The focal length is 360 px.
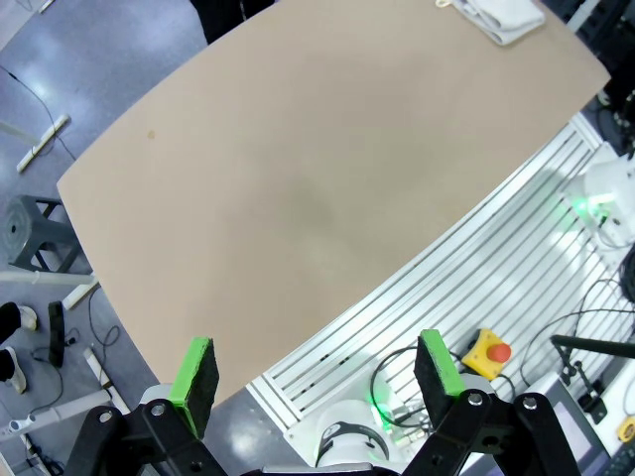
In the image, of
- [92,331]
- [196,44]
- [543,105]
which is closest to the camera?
[543,105]

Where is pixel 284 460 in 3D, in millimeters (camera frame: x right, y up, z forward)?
(-142, -948, 1393)

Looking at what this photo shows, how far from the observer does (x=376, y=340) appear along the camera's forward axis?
704 millimetres

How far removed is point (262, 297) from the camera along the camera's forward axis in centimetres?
59.4

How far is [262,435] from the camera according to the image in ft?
4.645

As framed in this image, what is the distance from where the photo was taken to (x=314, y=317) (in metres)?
0.582

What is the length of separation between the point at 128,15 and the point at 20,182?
1.276 meters

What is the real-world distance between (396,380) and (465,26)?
2.502ft

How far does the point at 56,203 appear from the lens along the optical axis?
149.6 cm

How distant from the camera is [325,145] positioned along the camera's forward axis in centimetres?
61.5

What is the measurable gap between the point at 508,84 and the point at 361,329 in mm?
583

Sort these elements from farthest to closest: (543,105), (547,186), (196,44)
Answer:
(196,44)
(547,186)
(543,105)

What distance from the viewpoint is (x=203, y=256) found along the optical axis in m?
0.611

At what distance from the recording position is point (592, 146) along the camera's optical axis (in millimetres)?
705

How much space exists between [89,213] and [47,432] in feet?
6.162

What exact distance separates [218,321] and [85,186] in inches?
16.38

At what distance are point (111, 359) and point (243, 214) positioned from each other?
1380 millimetres

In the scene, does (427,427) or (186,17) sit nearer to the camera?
(427,427)

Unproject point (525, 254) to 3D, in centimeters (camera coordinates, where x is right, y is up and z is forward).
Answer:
(45.5, -1.8, 69.5)

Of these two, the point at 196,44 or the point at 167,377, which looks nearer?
the point at 167,377

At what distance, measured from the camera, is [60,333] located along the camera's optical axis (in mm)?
1514

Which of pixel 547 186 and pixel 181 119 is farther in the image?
pixel 547 186

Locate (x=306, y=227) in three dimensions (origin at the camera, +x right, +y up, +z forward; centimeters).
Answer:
(-1.7, 3.1, 60.1)
